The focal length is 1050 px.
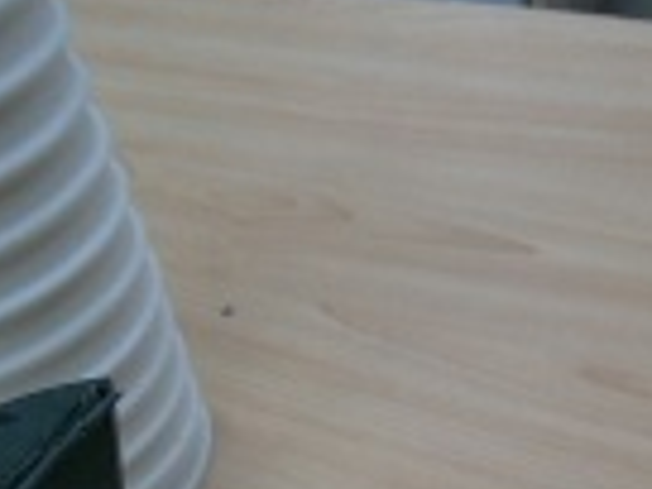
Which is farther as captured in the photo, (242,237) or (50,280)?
(242,237)

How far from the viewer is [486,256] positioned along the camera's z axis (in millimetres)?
354

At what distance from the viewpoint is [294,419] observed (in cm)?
30.5

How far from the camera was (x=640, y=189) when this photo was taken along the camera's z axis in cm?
37.4

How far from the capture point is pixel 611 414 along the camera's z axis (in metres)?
0.284

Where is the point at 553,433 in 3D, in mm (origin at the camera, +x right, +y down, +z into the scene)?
(64, 53, 283)

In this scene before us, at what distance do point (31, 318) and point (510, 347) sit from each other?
0.479 ft

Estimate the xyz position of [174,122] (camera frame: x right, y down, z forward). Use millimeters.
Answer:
(-63, -51, 468)

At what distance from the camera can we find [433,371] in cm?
31.2

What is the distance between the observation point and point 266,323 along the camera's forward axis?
34.4cm

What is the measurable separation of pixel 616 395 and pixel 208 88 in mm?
267

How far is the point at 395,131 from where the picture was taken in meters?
0.435

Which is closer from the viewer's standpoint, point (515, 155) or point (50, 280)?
point (50, 280)

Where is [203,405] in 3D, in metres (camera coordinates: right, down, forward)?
(-0.034, 0.046, 0.297)

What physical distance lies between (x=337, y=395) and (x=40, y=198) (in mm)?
118

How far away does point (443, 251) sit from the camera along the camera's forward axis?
1.186 feet

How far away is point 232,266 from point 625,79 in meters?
0.190

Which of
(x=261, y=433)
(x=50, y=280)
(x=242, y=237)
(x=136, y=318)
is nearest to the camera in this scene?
(x=50, y=280)

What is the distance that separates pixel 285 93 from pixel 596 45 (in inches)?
5.55

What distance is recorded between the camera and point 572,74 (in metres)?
0.451

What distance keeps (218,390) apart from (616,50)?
0.253 metres

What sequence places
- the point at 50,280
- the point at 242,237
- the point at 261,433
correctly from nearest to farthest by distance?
the point at 50,280 < the point at 261,433 < the point at 242,237
